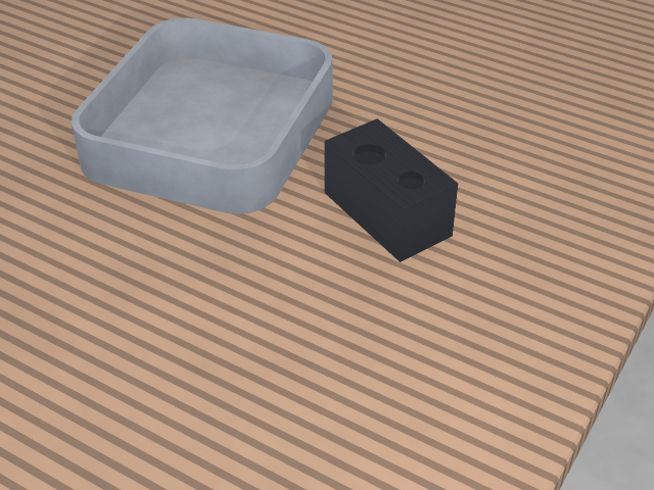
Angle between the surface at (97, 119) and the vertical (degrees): 0 deg
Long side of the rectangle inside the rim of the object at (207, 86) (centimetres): 18 centimeters
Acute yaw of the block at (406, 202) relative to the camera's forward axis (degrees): 35 deg
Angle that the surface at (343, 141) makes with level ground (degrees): 0 deg
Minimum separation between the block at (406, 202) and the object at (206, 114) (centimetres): 3 centimeters
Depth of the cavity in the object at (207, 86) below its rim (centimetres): 4 centimeters
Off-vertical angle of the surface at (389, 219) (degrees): 0 deg
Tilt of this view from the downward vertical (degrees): 47 deg
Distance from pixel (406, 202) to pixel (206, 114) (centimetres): 24 centimeters
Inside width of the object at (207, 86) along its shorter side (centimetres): 16 centimeters
